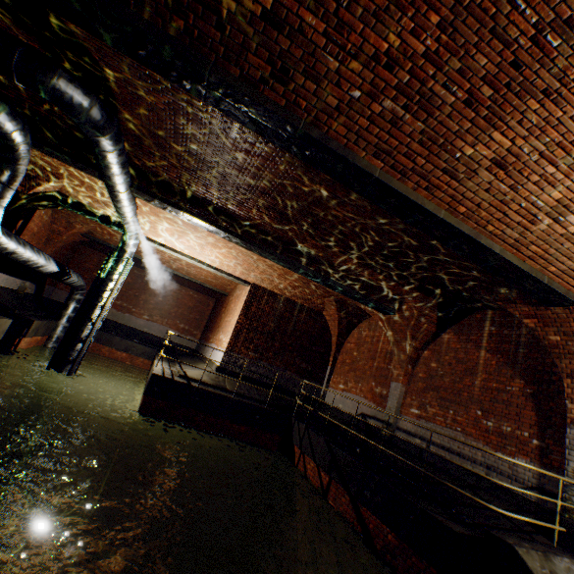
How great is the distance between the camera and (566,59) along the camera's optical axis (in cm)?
274

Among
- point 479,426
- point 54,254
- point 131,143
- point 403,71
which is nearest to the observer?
point 403,71

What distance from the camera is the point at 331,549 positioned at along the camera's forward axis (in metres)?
7.34

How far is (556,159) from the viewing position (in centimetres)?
364

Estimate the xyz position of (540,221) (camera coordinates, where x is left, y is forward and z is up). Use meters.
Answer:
(-3.69, 4.50, 0.96)

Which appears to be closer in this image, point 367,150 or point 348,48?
point 348,48

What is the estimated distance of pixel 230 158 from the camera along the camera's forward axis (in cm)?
599

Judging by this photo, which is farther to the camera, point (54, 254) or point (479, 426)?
point (54, 254)

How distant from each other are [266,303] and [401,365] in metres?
6.17

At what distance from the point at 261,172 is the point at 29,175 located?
924cm

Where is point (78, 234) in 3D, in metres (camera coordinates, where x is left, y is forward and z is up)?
(10.69, 16.19, 2.68)

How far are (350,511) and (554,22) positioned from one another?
8.74 metres

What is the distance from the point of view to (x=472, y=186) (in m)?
4.28

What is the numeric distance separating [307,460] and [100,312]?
8.70 metres

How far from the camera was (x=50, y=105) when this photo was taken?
630 centimetres

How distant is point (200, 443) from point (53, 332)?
9.69 metres

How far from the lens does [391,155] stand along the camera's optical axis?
4.16 m

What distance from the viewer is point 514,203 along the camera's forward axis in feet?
14.3

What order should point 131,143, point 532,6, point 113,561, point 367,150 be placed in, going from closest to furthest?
point 532,6 < point 367,150 < point 131,143 < point 113,561

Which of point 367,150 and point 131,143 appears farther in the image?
point 131,143

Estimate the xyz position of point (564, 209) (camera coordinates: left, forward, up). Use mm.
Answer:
(-3801, 4227, 1062)

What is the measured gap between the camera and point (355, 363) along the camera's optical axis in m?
13.2

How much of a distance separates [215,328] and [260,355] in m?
5.17
